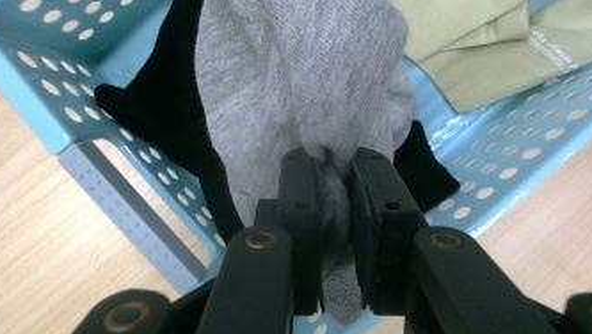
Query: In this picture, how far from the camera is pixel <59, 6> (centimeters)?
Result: roughly 17.6 cm
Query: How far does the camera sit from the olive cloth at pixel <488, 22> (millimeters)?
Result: roughly 233 mm
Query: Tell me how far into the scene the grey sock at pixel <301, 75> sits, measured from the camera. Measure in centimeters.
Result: roughly 9.8 cm
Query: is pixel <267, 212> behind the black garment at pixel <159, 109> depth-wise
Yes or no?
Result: no
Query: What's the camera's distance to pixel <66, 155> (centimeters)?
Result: roughly 15.8 cm
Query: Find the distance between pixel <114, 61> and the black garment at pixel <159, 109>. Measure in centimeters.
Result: roughly 5.4 cm
